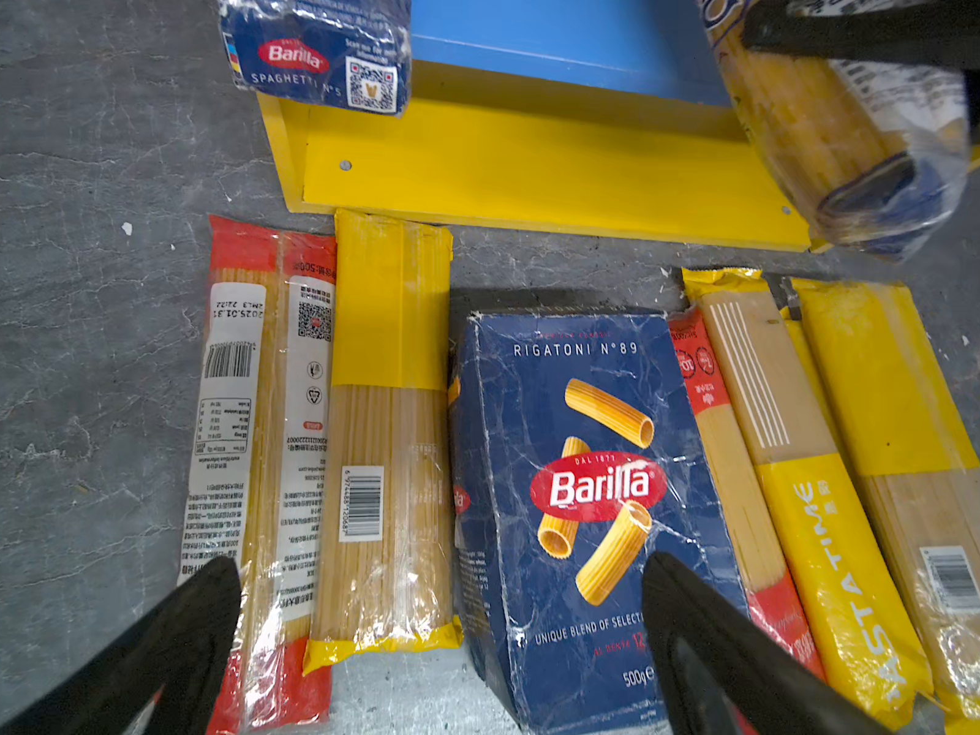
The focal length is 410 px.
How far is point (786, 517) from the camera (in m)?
0.289
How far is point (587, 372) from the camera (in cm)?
25.6
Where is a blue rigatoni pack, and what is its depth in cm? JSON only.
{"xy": [584, 483], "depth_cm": 23.4}
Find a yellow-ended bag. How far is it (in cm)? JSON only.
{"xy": [865, 636], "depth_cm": 26.3}
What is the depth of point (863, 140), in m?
0.146
